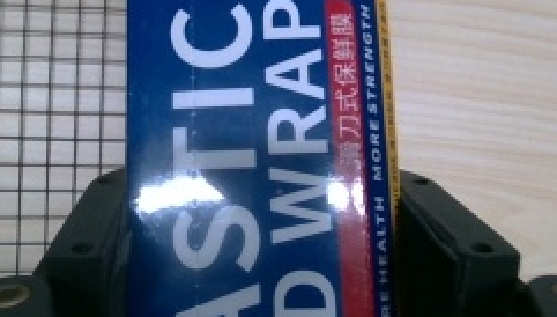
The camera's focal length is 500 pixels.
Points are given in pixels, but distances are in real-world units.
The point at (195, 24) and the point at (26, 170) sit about 7.4 inches from each other.
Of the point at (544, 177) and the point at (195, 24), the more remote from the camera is the point at (544, 177).
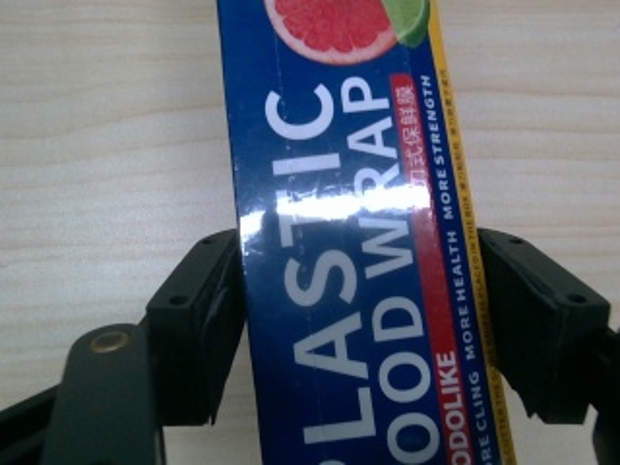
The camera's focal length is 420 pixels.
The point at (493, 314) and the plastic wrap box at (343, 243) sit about 1.3 inches from each other.
